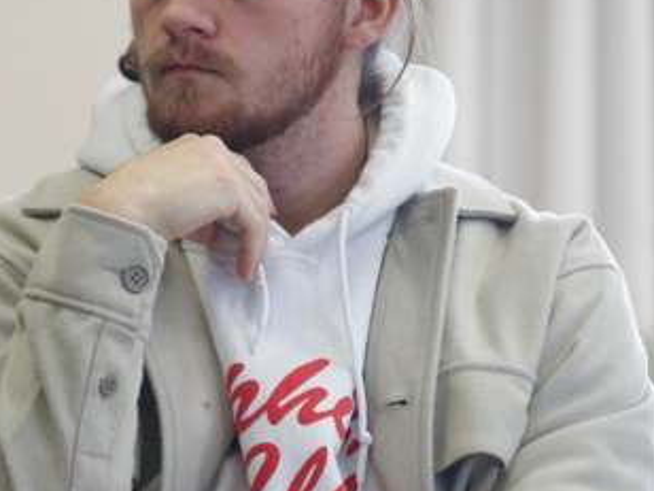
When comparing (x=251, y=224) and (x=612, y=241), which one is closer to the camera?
(x=251, y=224)

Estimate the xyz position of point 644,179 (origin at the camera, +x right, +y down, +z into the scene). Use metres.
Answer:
(0.55, -0.11, 7.71)

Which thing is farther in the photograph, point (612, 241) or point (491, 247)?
point (612, 241)

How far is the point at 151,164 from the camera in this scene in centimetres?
336

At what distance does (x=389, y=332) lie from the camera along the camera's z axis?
3.54 meters

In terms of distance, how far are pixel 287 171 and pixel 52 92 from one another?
4.15 meters

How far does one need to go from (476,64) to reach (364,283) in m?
4.17

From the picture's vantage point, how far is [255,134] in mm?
3581

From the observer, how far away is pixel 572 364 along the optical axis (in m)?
3.49

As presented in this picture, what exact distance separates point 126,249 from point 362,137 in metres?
0.58

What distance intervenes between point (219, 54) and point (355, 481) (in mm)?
358

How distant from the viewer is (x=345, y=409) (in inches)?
136

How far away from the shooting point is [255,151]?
367cm

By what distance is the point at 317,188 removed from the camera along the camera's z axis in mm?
3750

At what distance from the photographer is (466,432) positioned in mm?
3382

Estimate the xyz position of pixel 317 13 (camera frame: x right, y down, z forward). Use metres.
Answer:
(-0.01, -0.19, 3.61)

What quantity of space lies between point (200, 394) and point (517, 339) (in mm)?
255

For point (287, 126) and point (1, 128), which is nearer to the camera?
point (287, 126)

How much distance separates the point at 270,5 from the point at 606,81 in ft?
14.1

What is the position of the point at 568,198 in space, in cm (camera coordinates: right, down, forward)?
(42, -8, 771)

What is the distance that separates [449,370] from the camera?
346cm
